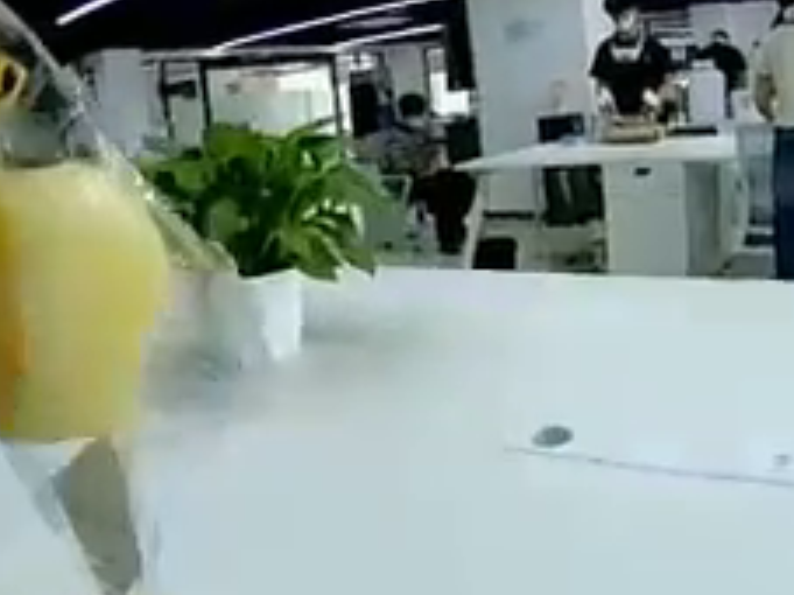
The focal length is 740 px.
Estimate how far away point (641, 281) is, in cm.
113.3
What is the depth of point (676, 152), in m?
3.22
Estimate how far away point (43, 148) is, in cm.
18.3
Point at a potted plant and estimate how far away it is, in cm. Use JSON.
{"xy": [278, 201], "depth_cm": 88.2}
